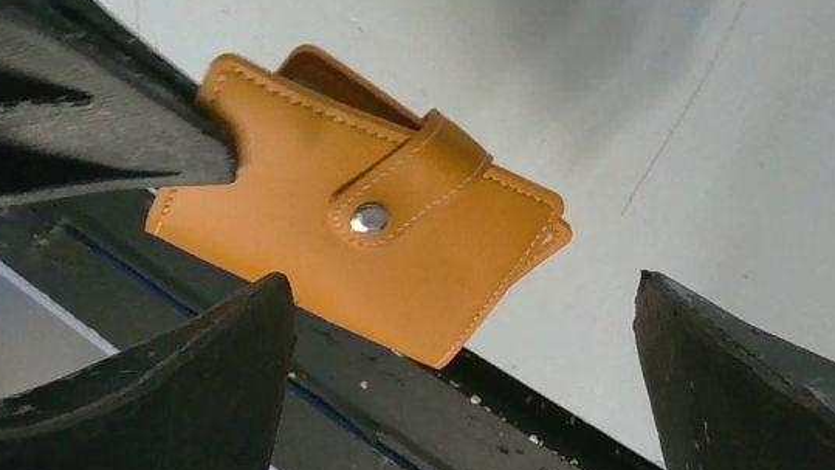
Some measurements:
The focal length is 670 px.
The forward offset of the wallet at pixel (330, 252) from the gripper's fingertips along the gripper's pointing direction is 2.9 cm.
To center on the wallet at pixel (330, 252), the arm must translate left.
